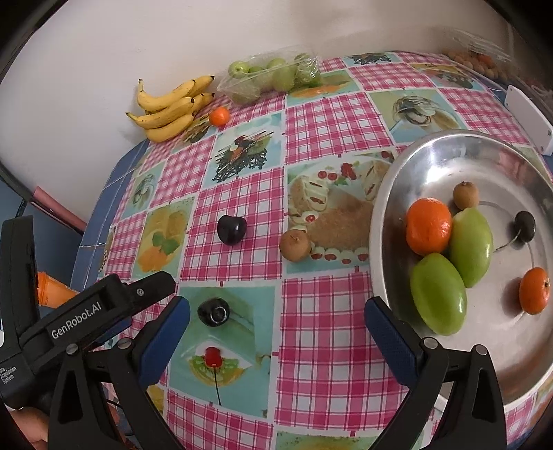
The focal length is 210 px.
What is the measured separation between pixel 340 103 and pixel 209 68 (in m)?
0.344

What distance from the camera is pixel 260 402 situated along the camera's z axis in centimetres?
13.2

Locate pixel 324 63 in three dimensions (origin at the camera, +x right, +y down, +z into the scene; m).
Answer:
(0.102, -0.363, 0.321)

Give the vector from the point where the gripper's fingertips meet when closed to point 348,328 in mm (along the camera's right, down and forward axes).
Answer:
(52, 28, 8)

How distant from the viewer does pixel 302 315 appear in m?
0.155

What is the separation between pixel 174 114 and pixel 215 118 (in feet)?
0.501

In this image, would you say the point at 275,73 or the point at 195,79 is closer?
the point at 275,73

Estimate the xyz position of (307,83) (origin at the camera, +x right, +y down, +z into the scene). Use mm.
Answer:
(54, -260, 286)

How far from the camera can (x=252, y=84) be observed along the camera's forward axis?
0.939 ft

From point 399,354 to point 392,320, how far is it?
0.017 meters

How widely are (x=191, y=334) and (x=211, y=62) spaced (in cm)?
52.9

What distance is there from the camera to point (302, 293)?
0.532ft

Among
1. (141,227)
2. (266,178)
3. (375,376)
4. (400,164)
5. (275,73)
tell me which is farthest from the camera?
(141,227)

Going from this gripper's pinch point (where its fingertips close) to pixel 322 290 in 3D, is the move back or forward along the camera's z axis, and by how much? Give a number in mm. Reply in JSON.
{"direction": "forward", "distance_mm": 28}

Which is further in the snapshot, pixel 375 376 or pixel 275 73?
pixel 275 73

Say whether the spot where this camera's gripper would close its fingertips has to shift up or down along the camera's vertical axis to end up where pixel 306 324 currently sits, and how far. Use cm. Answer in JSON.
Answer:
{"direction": "down", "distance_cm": 2.9}

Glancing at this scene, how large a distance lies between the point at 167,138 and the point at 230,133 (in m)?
0.224

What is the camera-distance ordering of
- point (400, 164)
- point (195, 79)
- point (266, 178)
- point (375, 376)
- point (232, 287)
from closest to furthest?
1. point (375, 376)
2. point (400, 164)
3. point (232, 287)
4. point (266, 178)
5. point (195, 79)

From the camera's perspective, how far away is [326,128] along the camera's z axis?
22.8 centimetres

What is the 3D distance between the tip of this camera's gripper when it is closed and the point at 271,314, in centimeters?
4.4

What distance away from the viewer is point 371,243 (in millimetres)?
125

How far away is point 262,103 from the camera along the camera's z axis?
1.031 feet

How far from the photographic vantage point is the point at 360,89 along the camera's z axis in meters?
0.238

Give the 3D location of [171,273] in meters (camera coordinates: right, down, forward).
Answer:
(-0.124, 0.042, 0.230)

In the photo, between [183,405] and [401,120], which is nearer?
[183,405]

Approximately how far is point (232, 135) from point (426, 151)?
27.0cm

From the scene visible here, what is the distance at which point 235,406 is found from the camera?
5.36 inches
